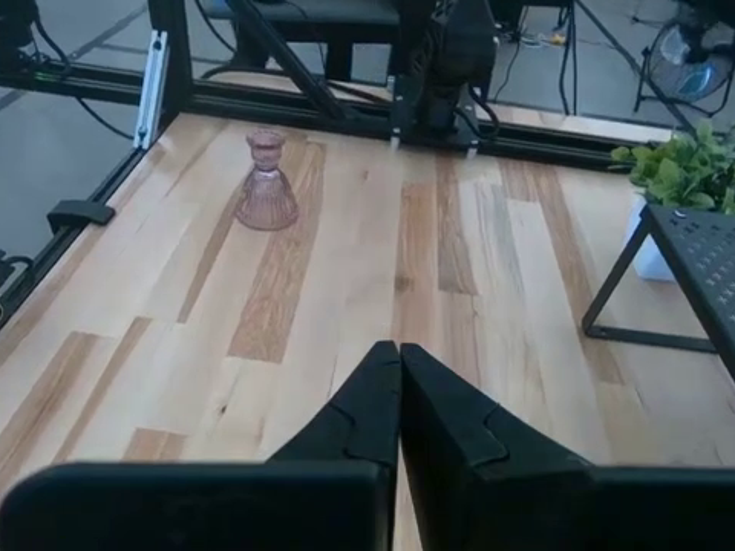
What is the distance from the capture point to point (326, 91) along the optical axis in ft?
2.190

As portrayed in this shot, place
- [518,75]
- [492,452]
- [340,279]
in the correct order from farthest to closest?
[518,75] > [340,279] > [492,452]

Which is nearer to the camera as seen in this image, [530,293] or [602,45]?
[530,293]

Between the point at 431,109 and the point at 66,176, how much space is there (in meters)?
1.792

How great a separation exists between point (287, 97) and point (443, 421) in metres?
0.710

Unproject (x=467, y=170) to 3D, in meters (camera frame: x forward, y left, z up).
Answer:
(0.660, -0.131, 0.138)

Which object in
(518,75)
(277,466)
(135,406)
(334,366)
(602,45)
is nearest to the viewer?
(277,466)

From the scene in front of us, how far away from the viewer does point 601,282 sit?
1.718 ft

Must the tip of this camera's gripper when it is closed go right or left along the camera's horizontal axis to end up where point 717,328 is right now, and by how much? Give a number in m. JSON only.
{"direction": "right", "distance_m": 0.196}

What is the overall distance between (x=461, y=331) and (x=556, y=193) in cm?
29.3

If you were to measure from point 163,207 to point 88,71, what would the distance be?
1.087 ft

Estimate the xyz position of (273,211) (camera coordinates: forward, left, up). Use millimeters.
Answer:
(517, 99, 66)

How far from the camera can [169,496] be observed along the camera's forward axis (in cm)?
3.4

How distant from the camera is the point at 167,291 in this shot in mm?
439

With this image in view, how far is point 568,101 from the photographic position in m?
2.993

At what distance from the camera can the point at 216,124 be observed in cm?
67.4

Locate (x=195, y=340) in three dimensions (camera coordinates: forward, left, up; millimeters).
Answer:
(405, 142, -53)

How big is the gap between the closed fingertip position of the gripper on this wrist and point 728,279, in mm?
309

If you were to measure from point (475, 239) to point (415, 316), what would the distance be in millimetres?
143

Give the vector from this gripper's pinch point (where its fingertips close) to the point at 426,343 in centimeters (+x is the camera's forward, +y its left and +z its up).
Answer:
(32.4, -4.3, -4.0)

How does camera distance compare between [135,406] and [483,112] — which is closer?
[135,406]

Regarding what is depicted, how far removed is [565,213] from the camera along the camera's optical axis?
612mm

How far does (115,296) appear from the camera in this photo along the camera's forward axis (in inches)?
16.87

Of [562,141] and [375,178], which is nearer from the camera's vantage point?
[375,178]

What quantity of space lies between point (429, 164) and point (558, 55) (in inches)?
136.28

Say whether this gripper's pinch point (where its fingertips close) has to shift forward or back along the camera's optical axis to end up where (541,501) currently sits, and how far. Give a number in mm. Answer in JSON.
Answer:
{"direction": "back", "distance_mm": 67}

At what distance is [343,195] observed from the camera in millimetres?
585
